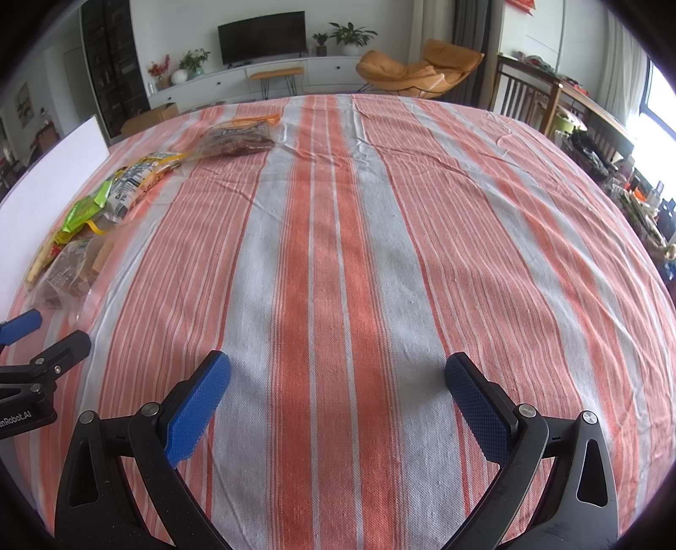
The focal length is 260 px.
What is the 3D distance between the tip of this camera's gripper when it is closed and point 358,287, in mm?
36

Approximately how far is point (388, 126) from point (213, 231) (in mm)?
243

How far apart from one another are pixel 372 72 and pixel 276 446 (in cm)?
188.5

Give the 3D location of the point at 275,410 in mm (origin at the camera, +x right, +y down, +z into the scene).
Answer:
(-26, 56, 101)

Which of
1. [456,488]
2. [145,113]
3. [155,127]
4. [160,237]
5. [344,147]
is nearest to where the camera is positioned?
[456,488]

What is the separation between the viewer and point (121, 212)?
0.562 ft

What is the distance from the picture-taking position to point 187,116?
35.9 centimetres

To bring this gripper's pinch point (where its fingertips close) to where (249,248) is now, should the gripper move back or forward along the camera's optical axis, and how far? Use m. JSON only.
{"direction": "forward", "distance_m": 0.028}

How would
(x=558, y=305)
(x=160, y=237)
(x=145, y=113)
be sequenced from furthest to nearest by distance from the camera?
(x=145, y=113) → (x=160, y=237) → (x=558, y=305)

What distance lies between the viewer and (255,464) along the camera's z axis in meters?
0.086

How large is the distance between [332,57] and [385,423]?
2716 mm

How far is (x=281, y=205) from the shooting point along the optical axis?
18.1cm

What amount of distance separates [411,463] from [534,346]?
9.3cm

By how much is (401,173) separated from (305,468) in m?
0.218

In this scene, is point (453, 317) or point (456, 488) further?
point (453, 317)

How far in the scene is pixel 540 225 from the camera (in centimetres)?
17.1

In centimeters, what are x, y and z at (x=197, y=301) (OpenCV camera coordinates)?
(-7.8, 1.3, 13.4)

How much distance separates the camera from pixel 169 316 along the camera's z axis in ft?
0.419

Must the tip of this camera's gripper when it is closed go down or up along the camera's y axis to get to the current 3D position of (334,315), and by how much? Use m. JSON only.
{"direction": "up", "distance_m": 0.019}

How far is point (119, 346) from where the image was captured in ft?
0.375

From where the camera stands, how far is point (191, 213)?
7.14 inches

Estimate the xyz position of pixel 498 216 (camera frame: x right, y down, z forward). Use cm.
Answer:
(13.2, -5.1, 17.6)

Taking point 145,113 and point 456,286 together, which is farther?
point 145,113

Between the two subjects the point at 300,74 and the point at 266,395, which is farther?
the point at 300,74

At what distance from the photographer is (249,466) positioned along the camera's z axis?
3.35 inches

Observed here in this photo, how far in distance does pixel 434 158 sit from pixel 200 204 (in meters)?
0.220

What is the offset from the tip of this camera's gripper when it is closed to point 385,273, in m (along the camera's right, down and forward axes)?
(0.027, -0.040, 0.015)
